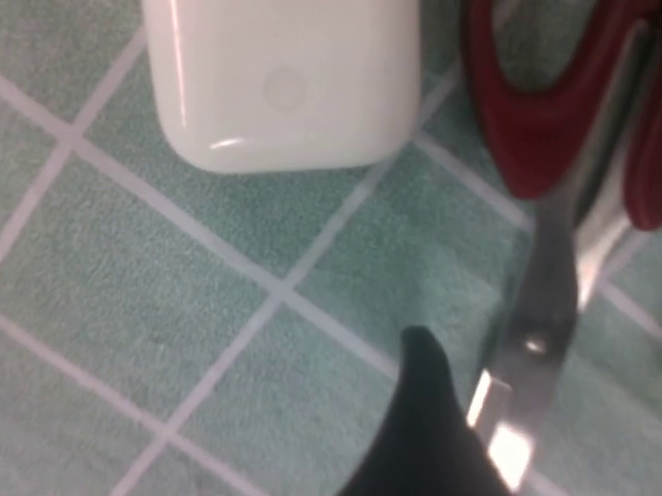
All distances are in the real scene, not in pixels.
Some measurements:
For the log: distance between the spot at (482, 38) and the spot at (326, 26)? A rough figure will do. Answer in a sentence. The spot at (482, 38) and the spot at (326, 26) are 33 mm apart.
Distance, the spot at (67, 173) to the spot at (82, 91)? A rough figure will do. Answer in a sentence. Measured in 3D, the distance from the spot at (67, 173) to the spot at (82, 91) is 16 mm.
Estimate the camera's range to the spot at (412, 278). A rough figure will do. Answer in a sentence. Along the camera's viewing axis, the spot at (412, 278) is 131 mm out.
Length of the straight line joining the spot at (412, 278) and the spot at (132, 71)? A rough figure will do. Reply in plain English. Straight-line distance, the spot at (412, 278) to the spot at (132, 71): 68 mm.
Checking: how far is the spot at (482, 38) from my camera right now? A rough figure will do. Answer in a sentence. The spot at (482, 38) has a depth from the camera of 115 mm.
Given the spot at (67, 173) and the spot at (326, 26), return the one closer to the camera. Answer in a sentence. From the camera's viewpoint, the closer of the spot at (67, 173) and the spot at (326, 26) is the spot at (326, 26).
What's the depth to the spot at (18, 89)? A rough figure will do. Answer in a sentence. The z-distance from the camera to the spot at (18, 89) is 118 mm.
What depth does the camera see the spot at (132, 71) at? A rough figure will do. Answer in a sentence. In camera coordinates, the spot at (132, 71) has a depth of 118 mm.
